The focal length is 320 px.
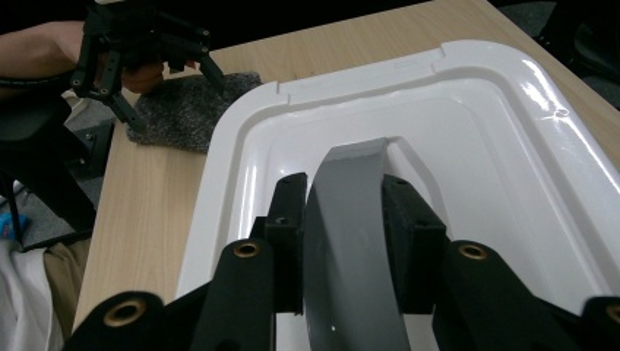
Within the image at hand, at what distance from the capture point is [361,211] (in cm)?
8.1

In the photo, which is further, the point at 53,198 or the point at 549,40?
the point at 549,40

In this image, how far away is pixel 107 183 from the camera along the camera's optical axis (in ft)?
1.252

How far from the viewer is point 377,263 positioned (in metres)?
0.072

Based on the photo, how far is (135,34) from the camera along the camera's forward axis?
31.4cm

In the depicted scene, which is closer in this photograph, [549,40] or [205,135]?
[205,135]

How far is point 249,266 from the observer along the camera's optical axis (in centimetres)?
6.4

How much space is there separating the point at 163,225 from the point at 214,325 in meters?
0.323

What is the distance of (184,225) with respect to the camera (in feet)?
1.100

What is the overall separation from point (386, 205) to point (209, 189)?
98mm

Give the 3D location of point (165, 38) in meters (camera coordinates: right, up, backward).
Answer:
(-0.150, 0.143, -0.330)

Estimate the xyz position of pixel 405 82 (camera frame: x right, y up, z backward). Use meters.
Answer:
(0.052, 0.050, -0.172)

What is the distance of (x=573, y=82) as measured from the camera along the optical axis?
1.287 ft

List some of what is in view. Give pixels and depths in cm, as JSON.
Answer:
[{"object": "grey cloth", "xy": [190, 106], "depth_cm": 38.5}, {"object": "grey handle", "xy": [354, 242], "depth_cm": 7.6}]

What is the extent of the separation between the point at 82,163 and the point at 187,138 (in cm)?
126.9

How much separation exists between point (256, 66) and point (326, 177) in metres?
0.435

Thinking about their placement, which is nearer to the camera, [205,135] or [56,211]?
[205,135]

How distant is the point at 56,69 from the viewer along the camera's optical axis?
0.383 m
